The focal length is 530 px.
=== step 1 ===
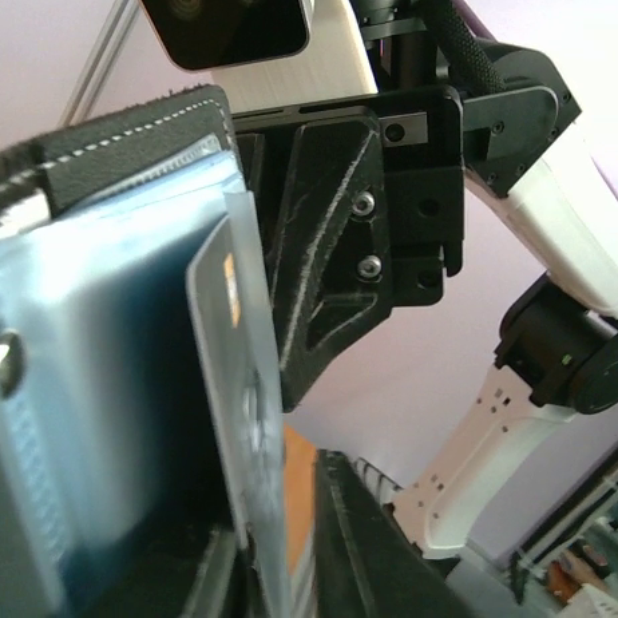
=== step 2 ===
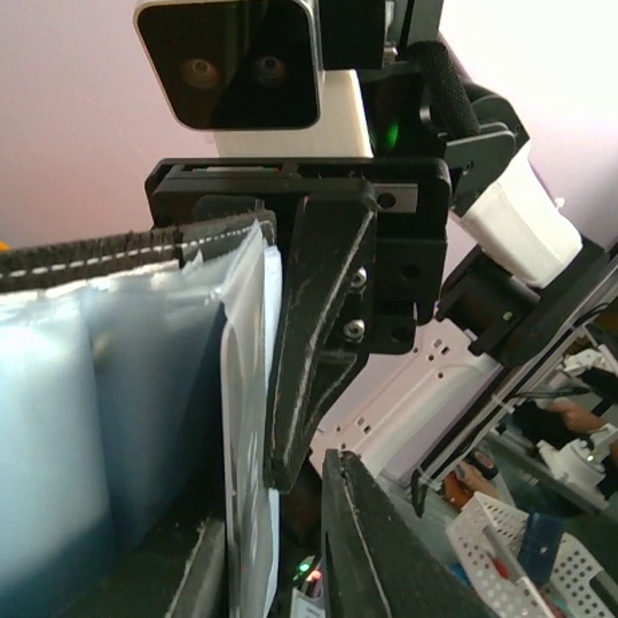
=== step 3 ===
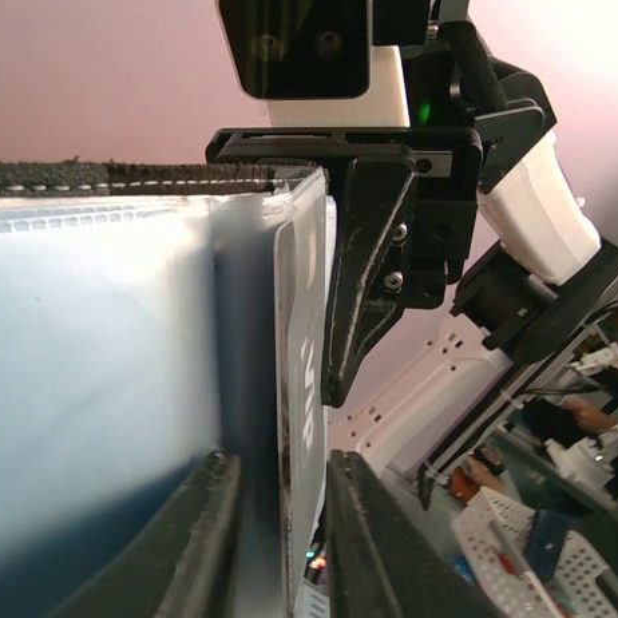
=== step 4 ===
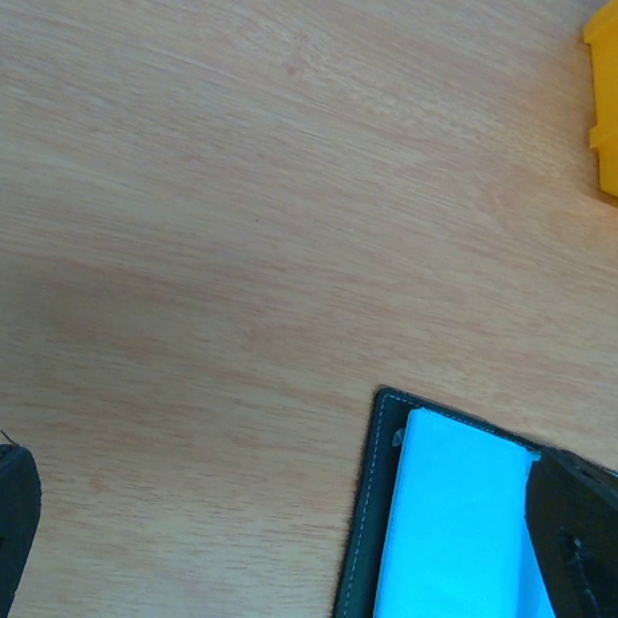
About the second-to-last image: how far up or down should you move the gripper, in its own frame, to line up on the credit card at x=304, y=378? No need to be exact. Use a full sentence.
Looking through the wrist camera, the vertical separation between the gripper's forward line and the credit card at x=304, y=378 is 0.01 m up.
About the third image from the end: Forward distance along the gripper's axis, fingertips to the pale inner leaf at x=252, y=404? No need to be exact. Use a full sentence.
In the gripper's forward direction, the gap from the tips to the pale inner leaf at x=252, y=404 measures 0.01 m.
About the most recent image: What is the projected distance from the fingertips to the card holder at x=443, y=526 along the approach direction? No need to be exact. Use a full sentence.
Ignoring sideways offset, the card holder at x=443, y=526 is ahead of the fingertips along the gripper's pointing direction by 0.07 m.
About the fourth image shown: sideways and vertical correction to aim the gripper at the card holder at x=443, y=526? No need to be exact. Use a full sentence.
Along its own axes, the gripper should go toward the card holder at x=443, y=526 by 0.06 m to the right and 0.10 m down.
